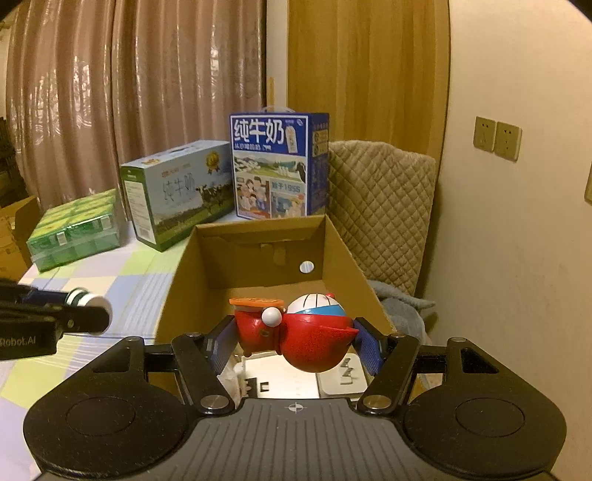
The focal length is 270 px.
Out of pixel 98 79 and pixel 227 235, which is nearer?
pixel 227 235

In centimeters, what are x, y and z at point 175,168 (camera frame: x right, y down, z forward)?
(-26.6, -19.7, 55.4)

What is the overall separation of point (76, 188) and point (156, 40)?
1.033 m

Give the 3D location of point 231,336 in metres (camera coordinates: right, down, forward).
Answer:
(-0.030, 0.037, 0.124)

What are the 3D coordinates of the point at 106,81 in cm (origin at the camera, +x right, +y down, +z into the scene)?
(-105.8, -98.0, 103.6)

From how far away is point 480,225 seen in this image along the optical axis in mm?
650

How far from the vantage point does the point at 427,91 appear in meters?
0.651

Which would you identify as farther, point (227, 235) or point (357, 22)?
point (357, 22)

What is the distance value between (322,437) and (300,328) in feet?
0.248

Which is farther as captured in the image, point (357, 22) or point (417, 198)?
point (417, 198)

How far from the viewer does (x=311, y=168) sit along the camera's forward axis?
56.7 cm

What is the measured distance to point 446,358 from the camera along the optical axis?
7.5 cm

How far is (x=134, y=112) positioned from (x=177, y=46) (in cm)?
43.3

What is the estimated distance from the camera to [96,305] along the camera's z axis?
0.509 feet

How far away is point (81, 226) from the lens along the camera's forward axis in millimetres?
519

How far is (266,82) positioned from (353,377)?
1.423 meters

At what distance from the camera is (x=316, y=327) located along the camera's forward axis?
0.121 metres

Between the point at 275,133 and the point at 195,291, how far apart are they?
37.9 centimetres

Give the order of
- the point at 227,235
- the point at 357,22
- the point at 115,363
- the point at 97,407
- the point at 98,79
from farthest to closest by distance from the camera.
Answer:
the point at 98,79, the point at 357,22, the point at 227,235, the point at 115,363, the point at 97,407

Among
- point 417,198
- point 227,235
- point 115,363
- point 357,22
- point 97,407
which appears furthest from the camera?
point 417,198

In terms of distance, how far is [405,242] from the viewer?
2.645 feet

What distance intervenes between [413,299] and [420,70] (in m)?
0.698

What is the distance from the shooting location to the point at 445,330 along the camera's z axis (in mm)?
834
